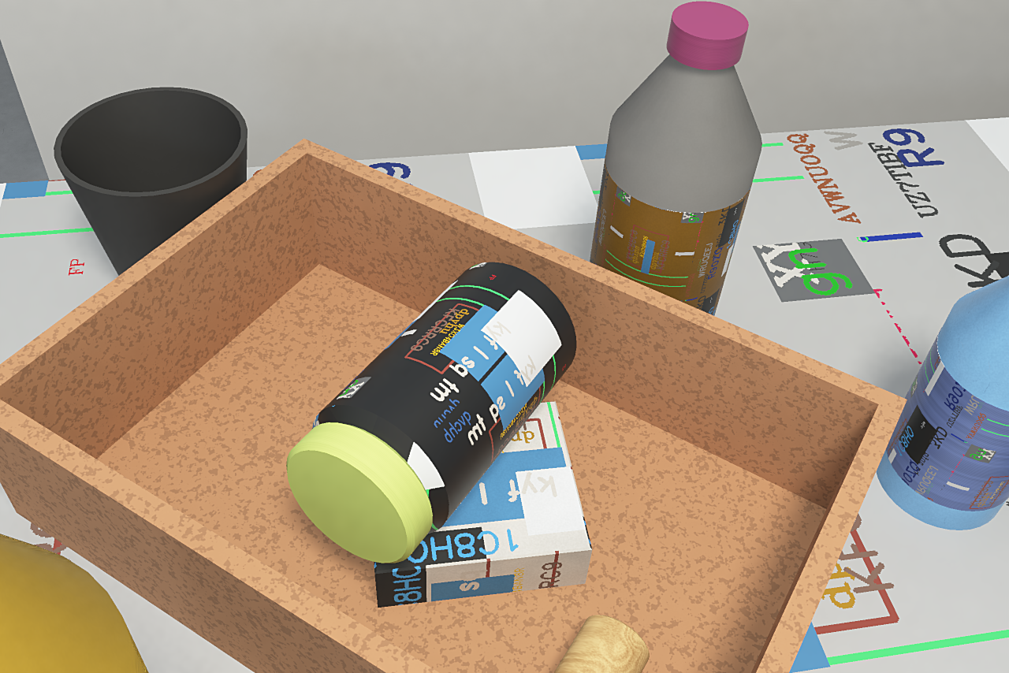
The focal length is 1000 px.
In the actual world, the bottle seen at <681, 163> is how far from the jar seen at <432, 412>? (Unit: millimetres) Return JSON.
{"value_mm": 146}
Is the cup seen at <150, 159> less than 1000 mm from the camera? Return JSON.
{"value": true}
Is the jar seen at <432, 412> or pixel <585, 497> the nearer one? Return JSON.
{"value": "jar seen at <432, 412>"}
